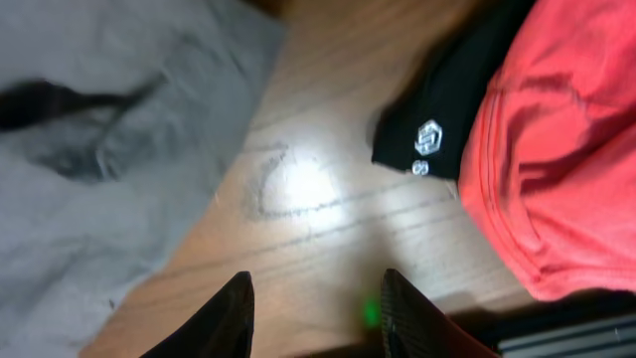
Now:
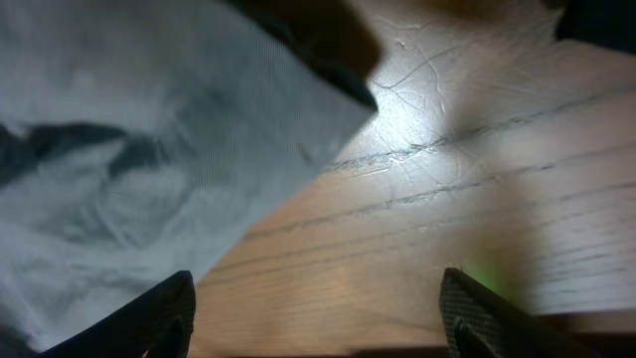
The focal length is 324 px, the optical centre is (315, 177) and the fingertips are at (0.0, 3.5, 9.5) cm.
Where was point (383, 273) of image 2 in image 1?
[304, 288]
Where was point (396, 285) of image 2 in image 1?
[312, 297]
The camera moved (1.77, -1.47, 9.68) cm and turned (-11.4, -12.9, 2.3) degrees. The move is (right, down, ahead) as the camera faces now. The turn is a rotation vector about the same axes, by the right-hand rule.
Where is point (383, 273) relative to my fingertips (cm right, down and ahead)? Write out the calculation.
In image 1: (304, 288)
Lens distortion: small
Without the rotation = (304, 288) rotated by (11.4, 12.9, -2.3) degrees = (380, 220)
Shift in y = 220 - 273 = -53 px
Pixels from centre = 220 - 177 = 43 px
Depth = (focal length * move down - pixels from centre * move ahead) / shift = (324 * (-1.47) - 43 * 9.68) / (-53) = (-476.28 - 416.24) / (-53) = -892.52 / (-53) = 16.8 cm
Right of the camera = (x - centre x) * depth / focal length = (383 - 315) * 16.8 / 324 = 3.5 cm
Down from the camera = (y - centre y) * depth / focal length = (273 - 177) * 16.8 / 324 = 5.0 cm
From the fingertips = (right, down, depth) - fingertips = (3.5, 5.0, 16.8) - (0.0, 3.5, 9.5) = (3.5, 1.5, 7.3) cm
Would the fingertips close on that exact spot? no
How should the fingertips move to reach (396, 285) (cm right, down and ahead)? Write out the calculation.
In image 1: (312, 297)
Lens distortion: small
Without the rotation = (312, 297) rotated by (11.4, 12.9, -2.3) degrees = (388, 228)
Shift in y = 228 - 285 = -57 px
Pixels from centre = 228 - 177 = 51 px
Depth = (focal length * move down - pixels from centre * move ahead) / shift = (324 * (-1.47) - 51 * 9.68) / (-57) = (-476.28 - 493.68) / (-57) = -969.96 / (-57) = 17.0 cm
Right of the camera = (x - centre x) * depth / focal length = (396 - 315) * 17.0 / 324 = 4.2 cm
Down from the camera = (y - centre y) * depth / focal length = (285 - 177) * 17.0 / 324 = 5.7 cm
From the fingertips = (right, down, depth) - fingertips = (4.2, 5.7, 17.0) - (0.0, 3.5, 9.5) = (4.2, 2.2, 7.5) cm
Would the fingertips close on that exact spot? no
